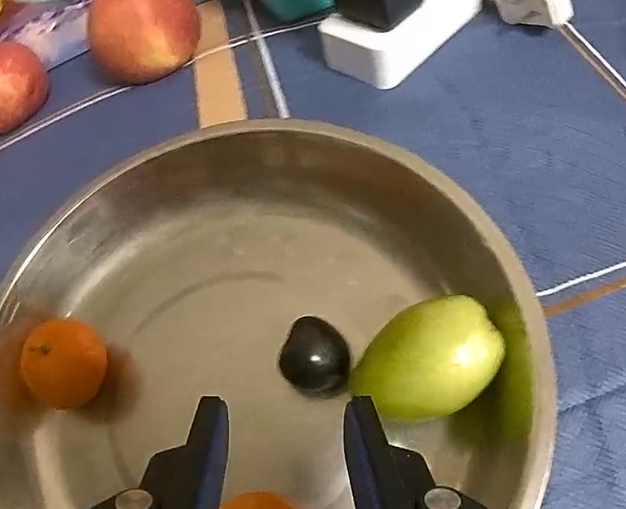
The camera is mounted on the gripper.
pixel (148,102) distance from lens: 284 mm
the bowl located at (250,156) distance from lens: 214 mm
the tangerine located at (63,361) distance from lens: 171 mm
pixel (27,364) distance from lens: 171 mm
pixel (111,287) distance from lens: 217 mm
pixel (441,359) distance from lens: 142 mm
